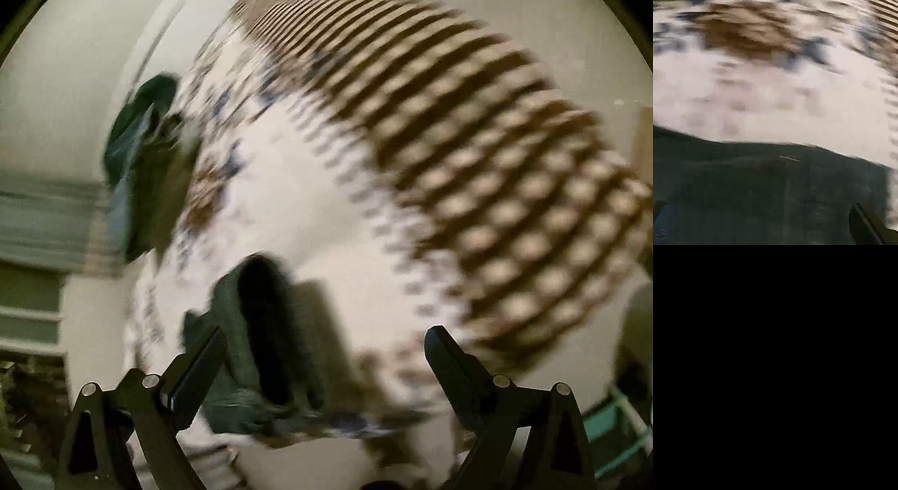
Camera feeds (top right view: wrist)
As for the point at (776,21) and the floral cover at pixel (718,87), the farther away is the point at (776,21).
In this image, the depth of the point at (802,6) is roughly 15.2 inches.
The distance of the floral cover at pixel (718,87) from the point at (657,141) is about 3.7 inches.
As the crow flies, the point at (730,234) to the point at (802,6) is 14.1 inches.
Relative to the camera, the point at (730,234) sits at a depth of 8.0 inches.
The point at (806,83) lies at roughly 12.1 inches from the camera.
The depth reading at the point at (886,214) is 9.8 inches.
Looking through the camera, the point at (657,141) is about 9.3 inches away.
